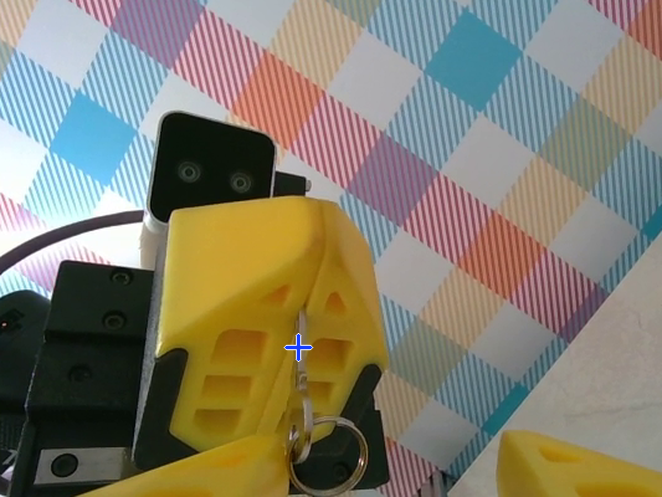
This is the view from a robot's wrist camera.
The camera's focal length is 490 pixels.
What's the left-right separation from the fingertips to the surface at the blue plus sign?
left: 1.8 centimetres
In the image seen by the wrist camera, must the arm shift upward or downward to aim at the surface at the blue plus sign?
up
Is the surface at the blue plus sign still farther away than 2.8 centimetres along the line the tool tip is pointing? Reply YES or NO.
NO
